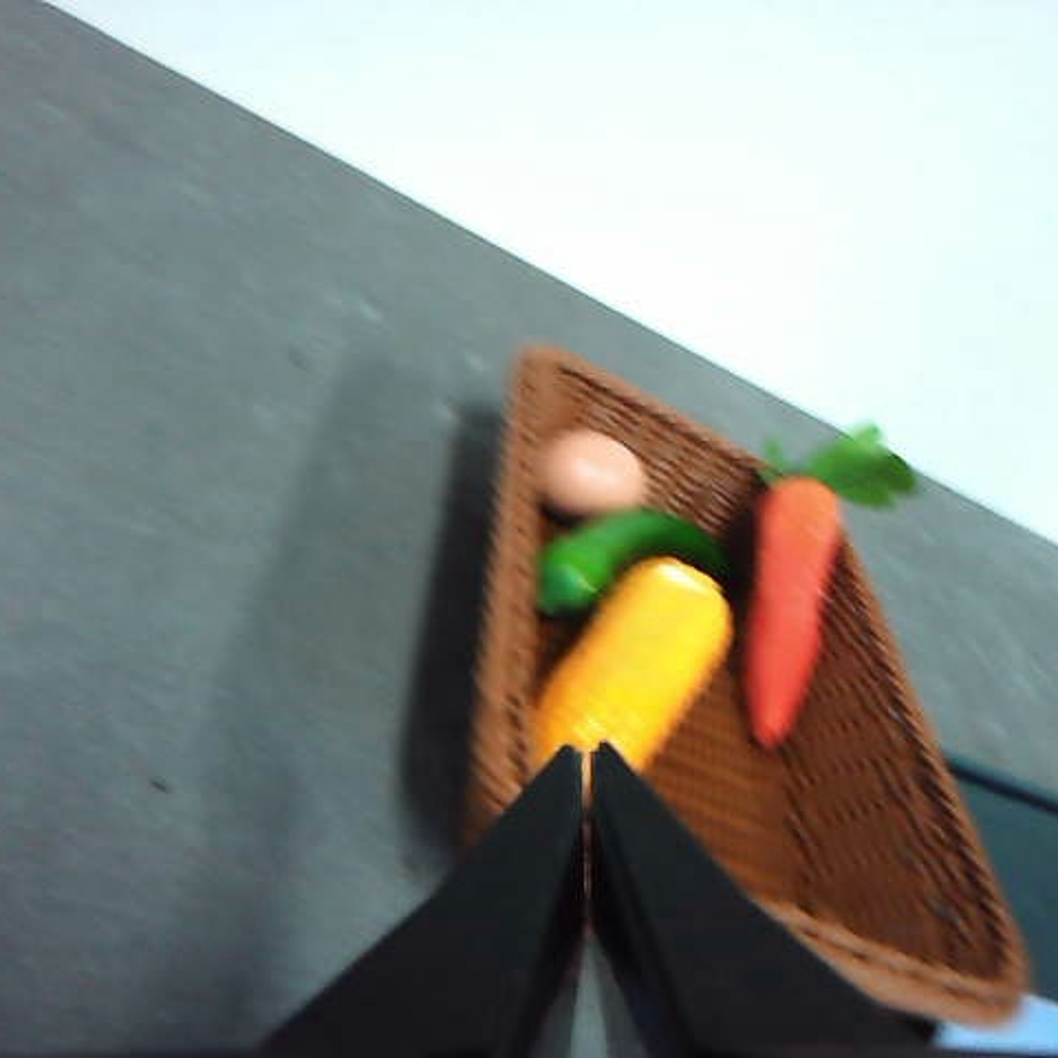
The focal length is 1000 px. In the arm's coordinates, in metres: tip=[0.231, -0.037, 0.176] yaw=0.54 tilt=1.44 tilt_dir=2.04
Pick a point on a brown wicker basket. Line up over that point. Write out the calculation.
Brown wicker basket: at (869, 847)
Going straight down, the gripper lands: below the picture
Error right in the picture: about 0.187 m
Error up in the picture: about 0.174 m
Picture right, in the arm's axes = (cos(yaw), sin(yaw)) = (cos(0.54), sin(0.54)) = (0.858, 0.514)
Picture up, in the arm's axes = (-sin(yaw), cos(yaw)) = (-0.514, 0.858)
Move = error right * picture right + error up * picture up = 0.187 * (0.858, 0.514) + 0.174 * (-0.514, 0.858) = (0.071, 0.245) m
Target = tip + move = (0.231, -0.037) + (0.071, 0.245) = (0.302, 0.208) m
Distance to move = sqrt(0.071^2 + 0.245^2) = 0.255 m
Lined up to begin with (within 0.02 m)? 0.255 >= 0.02, so no
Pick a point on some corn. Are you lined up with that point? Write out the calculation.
Corn: at (635, 657)
Going straight down, the gripper lands: below the picture
Error right in the picture: about 0.072 m
Error up in the picture: about 0.185 m
Picture right, in the arm's axes = (cos(yaw), sin(yaw)) = (cos(0.54), sin(0.54)) = (0.858, 0.514)
Picture up, in the arm's axes = (-sin(yaw), cos(yaw)) = (-0.514, 0.858)
Move = error right * picture right + error up * picture up = 0.072 * (0.858, 0.514) + 0.185 * (-0.514, 0.858) = (-0.033, 0.196) m
Target = tip + move = (0.231, -0.037) + (-0.033, 0.196) = (0.198, 0.159) m
Distance to move = sqrt((-0.033)^2 + 0.196^2) = 0.199 m
Lined up (within 0.02 m)? 0.199 >= 0.02, so no
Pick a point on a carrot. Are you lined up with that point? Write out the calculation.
Carrot: at (790, 602)
Going straight down, the gripper lands: below the picture
Error right in the picture: about 0.159 m
Error up in the picture: about 0.286 m
Picture right, in the arm's axes = (cos(yaw), sin(yaw)) = (cos(0.54), sin(0.54)) = (0.858, 0.514)
Picture up, in the arm's axes = (-sin(yaw), cos(yaw)) = (-0.514, 0.858)
Move = error right * picture right + error up * picture up = 0.159 * (0.858, 0.514) + 0.286 * (-0.514, 0.858) = (-0.011, 0.327) m
Target = tip + move = (0.231, -0.037) + (-0.011, 0.327) = (0.220, 0.290) m
Distance to move = sqrt((-0.011)^2 + 0.327^2) = 0.327 m
Lined up (within 0.02 m)? 0.327 >= 0.02, so no
